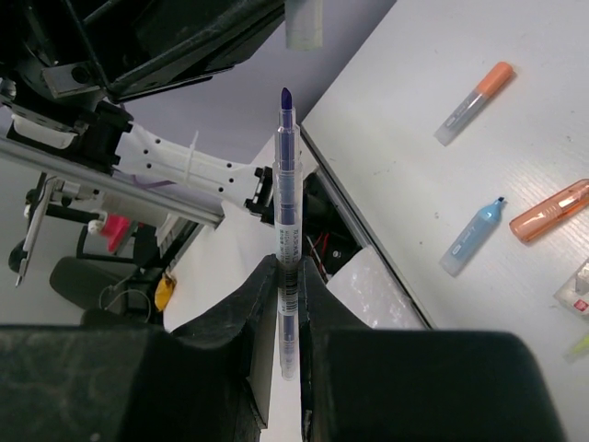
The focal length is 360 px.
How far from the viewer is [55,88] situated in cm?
12.6

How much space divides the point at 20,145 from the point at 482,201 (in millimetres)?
665

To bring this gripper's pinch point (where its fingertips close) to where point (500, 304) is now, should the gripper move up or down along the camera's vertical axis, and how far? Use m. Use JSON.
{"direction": "down", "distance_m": 0.071}

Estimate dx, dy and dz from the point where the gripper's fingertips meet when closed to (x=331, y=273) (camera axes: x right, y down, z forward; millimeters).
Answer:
(51, 66, 408)

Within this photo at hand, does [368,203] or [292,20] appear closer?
[292,20]

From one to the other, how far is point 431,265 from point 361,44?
0.505 m

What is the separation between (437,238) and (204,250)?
1.987ft

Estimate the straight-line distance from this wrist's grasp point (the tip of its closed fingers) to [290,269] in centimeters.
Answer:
1.5

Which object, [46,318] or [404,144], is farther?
[46,318]

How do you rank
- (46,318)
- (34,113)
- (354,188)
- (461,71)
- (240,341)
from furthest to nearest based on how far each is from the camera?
1. (46,318)
2. (354,188)
3. (461,71)
4. (34,113)
5. (240,341)

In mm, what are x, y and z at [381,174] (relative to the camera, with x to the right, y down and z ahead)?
(121, -67, 553)

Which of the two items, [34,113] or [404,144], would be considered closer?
[34,113]

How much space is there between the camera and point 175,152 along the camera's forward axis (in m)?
0.491

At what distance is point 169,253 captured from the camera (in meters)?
1.076

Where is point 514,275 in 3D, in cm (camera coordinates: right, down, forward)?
(22.1, 6.0, 37.3)

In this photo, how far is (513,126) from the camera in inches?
16.64

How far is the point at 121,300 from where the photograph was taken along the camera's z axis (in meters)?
2.435

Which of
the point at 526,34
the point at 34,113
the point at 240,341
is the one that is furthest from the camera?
the point at 526,34

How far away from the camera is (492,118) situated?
1.464 ft

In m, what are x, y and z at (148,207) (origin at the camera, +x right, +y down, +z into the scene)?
(-0.480, -0.034, 1.123)

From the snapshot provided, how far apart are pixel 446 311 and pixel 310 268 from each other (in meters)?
0.344

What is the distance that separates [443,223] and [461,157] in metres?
0.089

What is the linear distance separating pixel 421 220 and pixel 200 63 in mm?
400

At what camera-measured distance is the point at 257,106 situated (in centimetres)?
75.8

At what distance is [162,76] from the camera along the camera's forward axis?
12.6 cm

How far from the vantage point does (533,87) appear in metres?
0.421

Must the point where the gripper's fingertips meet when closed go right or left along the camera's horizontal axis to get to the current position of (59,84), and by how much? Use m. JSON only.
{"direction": "left", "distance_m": 0.080}
